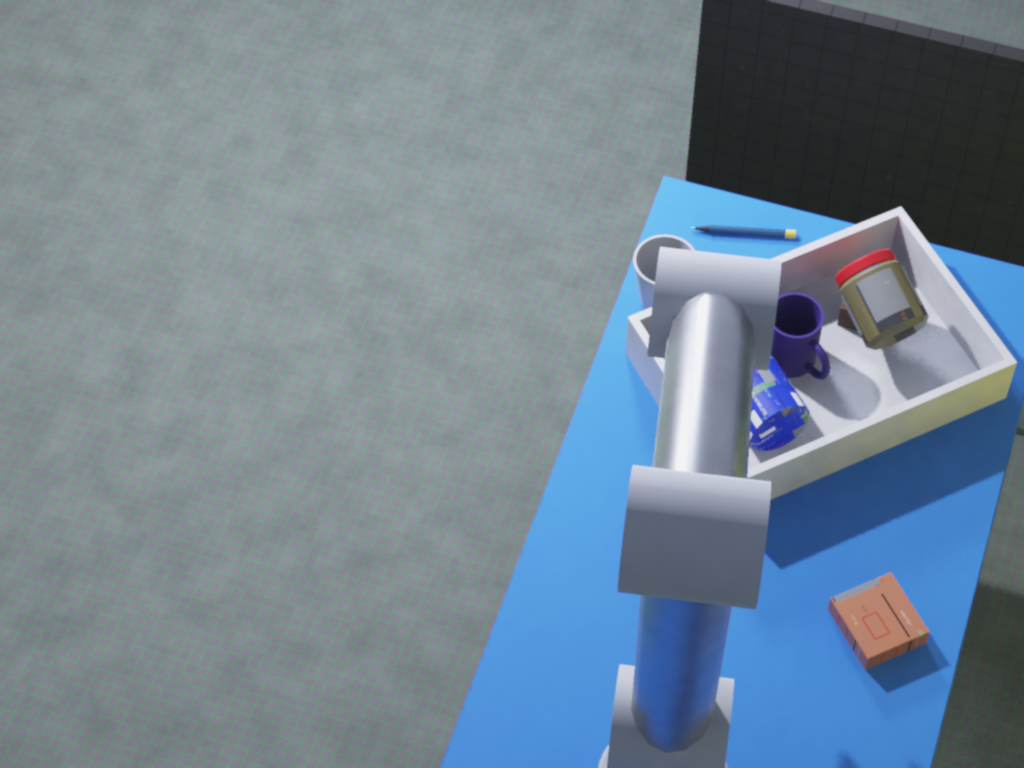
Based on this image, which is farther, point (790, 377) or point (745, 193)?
point (745, 193)

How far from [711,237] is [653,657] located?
92.6 cm

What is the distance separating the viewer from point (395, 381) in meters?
3.596

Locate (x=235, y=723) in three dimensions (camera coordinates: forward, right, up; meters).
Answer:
(3.273, -0.385, -0.473)

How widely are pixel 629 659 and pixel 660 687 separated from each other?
1.392ft

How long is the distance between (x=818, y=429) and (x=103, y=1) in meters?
1.788

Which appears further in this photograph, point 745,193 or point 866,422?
point 745,193

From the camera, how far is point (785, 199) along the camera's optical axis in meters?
3.272

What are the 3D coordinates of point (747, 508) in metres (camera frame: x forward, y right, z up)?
(1.943, 0.195, -0.103)

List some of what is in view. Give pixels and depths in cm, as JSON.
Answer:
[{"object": "mug", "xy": [799, 336], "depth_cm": 276.9}, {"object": "box", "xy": [878, 620], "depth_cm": 262.4}]

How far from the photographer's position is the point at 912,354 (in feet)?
9.371

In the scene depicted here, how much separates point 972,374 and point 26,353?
1557 millimetres

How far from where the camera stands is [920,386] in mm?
2830

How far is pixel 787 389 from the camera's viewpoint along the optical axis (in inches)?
107.80

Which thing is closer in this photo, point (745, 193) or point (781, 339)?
point (781, 339)

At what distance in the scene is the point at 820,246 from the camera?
9.379 feet

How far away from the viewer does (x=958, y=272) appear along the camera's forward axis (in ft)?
9.613

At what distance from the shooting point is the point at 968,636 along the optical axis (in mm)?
3348
